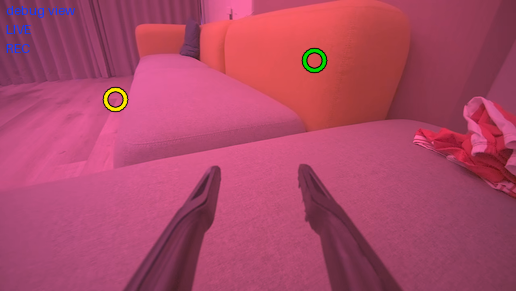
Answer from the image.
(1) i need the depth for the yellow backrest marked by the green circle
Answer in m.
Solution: 0.627
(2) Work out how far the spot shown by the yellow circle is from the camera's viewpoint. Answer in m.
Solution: 1.906
